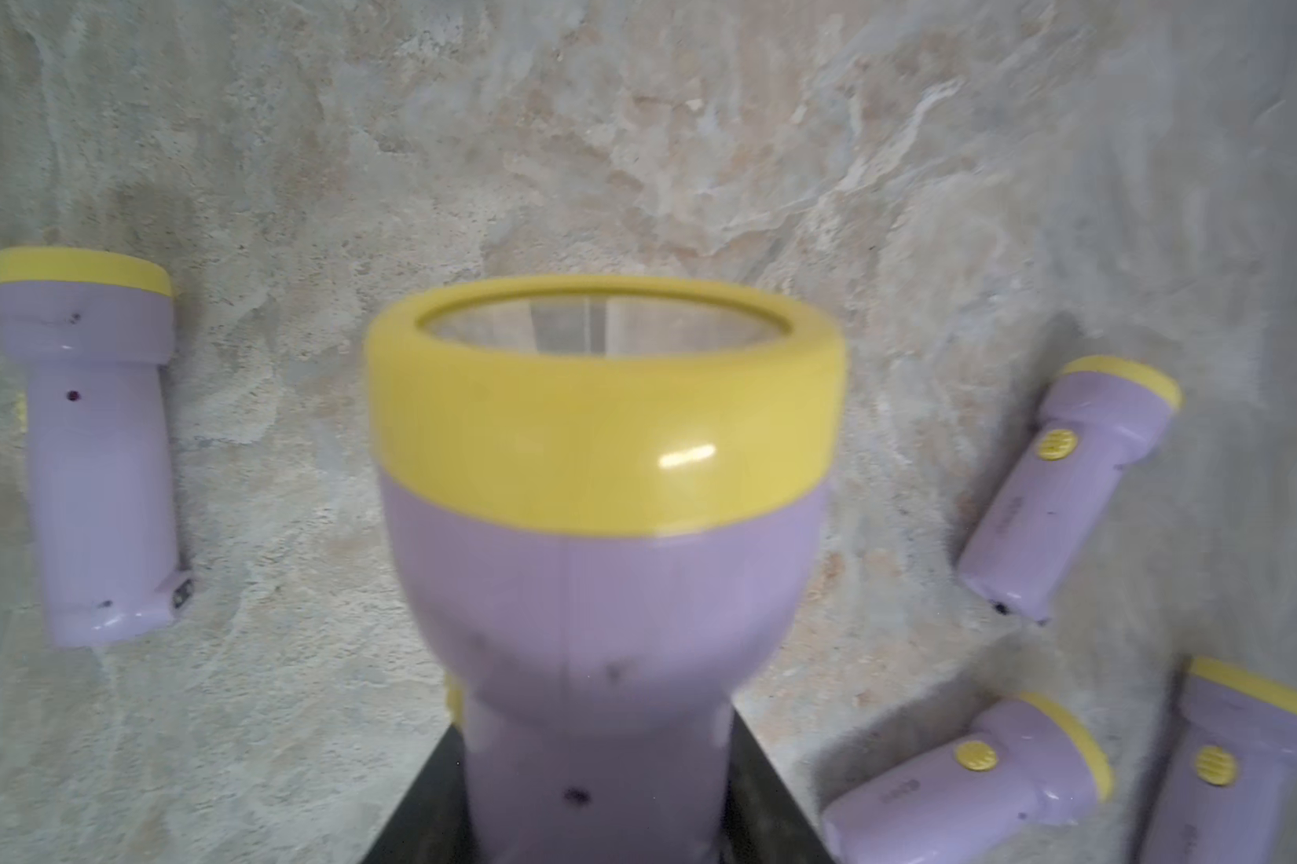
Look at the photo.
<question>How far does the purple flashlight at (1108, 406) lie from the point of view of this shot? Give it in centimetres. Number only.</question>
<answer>24</answer>
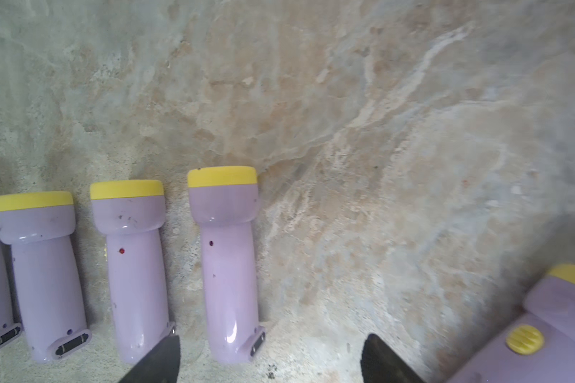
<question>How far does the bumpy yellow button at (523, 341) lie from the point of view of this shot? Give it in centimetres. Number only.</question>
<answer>14</answer>
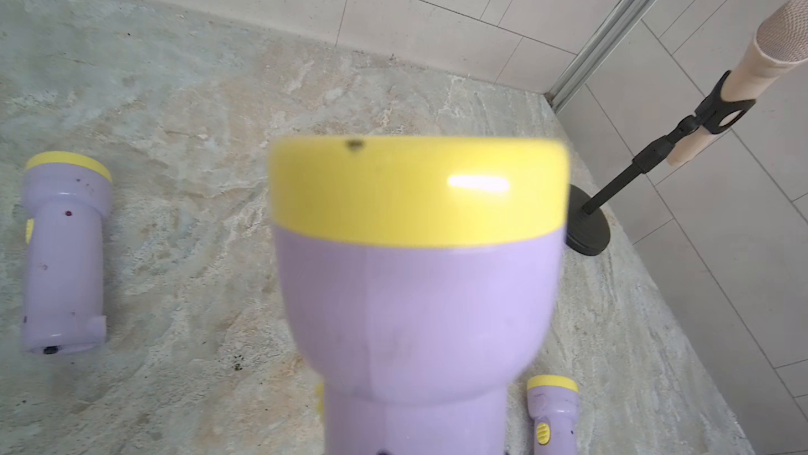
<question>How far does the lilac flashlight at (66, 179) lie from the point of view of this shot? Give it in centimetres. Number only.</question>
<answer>24</answer>
